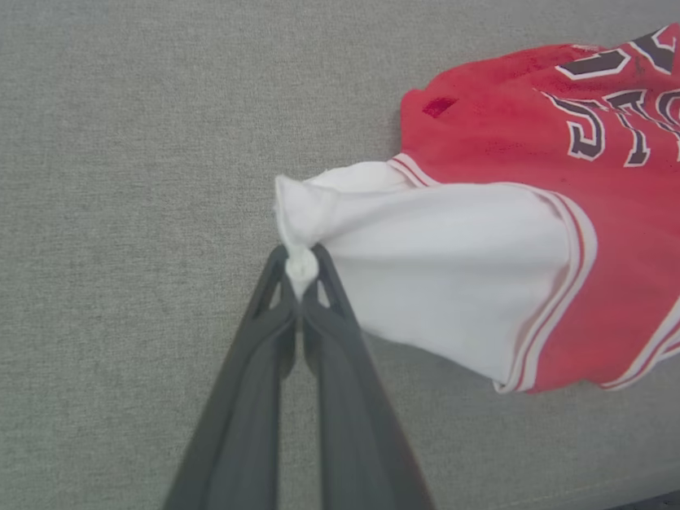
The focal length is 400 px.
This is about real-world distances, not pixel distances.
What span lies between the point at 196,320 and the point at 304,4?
0.748 feet

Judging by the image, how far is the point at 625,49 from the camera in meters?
0.245

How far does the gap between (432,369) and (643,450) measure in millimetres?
139

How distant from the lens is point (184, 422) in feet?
0.630

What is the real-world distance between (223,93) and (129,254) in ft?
0.368

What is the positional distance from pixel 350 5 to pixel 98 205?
0.220 meters

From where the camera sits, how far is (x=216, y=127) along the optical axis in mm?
228

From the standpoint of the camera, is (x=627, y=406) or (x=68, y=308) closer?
(x=68, y=308)

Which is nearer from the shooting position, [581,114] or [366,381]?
[366,381]

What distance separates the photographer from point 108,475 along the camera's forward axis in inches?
7.17

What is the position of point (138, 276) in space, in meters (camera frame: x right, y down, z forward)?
(-0.104, 0.011, 0.200)

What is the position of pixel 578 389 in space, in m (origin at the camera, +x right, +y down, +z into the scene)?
(0.135, 0.076, 0.236)

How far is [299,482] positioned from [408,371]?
0.076m

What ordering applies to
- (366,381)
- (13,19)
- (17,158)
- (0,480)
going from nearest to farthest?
(366,381) → (0,480) → (17,158) → (13,19)

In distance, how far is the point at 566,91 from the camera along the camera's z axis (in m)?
0.243

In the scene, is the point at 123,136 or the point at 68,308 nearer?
the point at 68,308

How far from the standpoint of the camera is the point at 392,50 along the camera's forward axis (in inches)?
10.50

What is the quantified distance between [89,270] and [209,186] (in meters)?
0.075

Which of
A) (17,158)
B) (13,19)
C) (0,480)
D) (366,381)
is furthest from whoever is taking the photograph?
(13,19)

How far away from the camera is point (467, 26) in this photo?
28.8cm

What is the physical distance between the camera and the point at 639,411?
0.793ft

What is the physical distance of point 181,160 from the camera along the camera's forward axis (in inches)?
8.60

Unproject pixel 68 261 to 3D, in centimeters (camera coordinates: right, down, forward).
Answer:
(-13.9, 0.3, 19.5)
